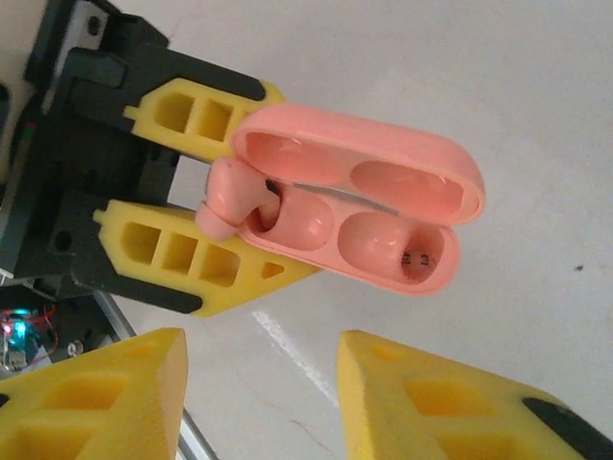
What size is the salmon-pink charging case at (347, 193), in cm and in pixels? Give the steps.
Actual span ≈ 5.8 cm
Edge pixels: (225, 158), (453, 224)
Apparent span = √((453 - 225)² + (224 - 158)²) = 237 px
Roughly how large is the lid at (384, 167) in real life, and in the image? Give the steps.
Actual span ≈ 5.6 cm
Edge pixels: (236, 130), (484, 192)
Apparent span = √((484 - 236)² + (192 - 130)²) = 256 px
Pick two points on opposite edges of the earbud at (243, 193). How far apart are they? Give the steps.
Actual span ≈ 1.9 cm
Edge pixels: (230, 236), (251, 169)
Apparent span = √((251 - 230)² + (236 - 169)²) = 70 px
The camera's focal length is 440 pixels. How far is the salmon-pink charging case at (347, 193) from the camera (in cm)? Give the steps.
Depth = focal length × actual span / apparent span = 440 × 5.8 / 237 = 10.8 cm
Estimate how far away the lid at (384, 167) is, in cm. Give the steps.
Depth = focal length × actual span / apparent span = 440 × 5.6 / 256 = 9.6 cm
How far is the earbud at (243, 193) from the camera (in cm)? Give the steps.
Depth = focal length × actual span / apparent span = 440 × 1.9 / 70 = 11.9 cm
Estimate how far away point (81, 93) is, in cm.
12.5
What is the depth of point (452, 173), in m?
0.088
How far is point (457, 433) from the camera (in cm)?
5.7
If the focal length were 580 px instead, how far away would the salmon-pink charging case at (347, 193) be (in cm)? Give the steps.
Depth = focal length × actual span / apparent span = 580 × 5.8 / 237 = 14.2 cm
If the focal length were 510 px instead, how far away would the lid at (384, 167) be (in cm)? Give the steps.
Depth = focal length × actual span / apparent span = 510 × 5.6 / 256 = 11.2 cm
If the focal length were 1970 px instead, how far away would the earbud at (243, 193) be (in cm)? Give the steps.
Depth = focal length × actual span / apparent span = 1970 × 1.9 / 70 = 53.5 cm
